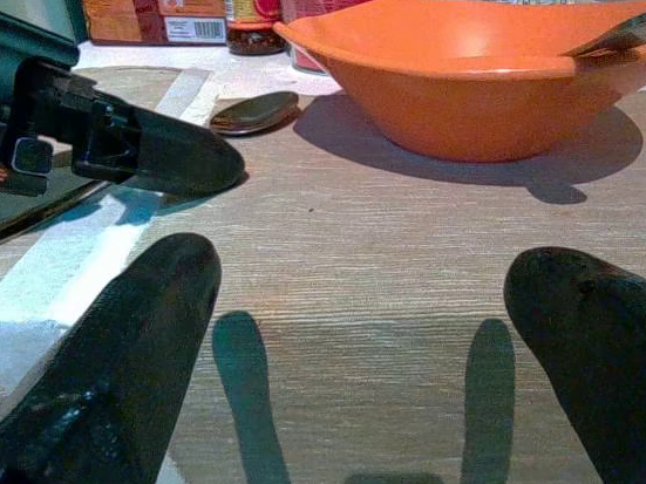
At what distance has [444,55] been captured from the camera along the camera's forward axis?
0.978ft

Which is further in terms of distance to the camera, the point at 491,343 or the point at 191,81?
the point at 191,81

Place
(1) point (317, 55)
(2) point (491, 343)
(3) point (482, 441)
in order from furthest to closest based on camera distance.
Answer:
(1) point (317, 55), (3) point (482, 441), (2) point (491, 343)

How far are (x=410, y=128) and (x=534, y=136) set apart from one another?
0.171 feet

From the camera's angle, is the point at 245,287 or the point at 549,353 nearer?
the point at 549,353

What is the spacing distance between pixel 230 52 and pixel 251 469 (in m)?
0.422

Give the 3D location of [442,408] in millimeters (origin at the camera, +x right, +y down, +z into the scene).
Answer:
(40, 56, 159)

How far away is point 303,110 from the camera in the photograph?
0.303 meters

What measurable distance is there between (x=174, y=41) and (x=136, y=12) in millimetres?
47

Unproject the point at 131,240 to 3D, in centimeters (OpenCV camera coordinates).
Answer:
(-7.2, 0.0, 17.8)

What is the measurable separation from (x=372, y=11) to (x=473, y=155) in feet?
0.466

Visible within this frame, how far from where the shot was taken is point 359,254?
16.6cm

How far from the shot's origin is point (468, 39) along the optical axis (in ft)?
0.966

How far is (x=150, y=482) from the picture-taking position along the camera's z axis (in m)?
0.071

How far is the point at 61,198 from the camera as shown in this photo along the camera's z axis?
0.206 m

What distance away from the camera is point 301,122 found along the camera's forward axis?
285 millimetres

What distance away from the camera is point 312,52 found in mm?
197

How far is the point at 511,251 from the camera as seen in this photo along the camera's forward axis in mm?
166

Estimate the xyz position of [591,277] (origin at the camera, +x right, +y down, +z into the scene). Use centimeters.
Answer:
(4.5, 0.6, 7.8)

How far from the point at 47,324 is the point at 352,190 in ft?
0.409

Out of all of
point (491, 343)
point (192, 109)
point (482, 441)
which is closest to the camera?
point (491, 343)

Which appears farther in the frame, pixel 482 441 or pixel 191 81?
pixel 191 81
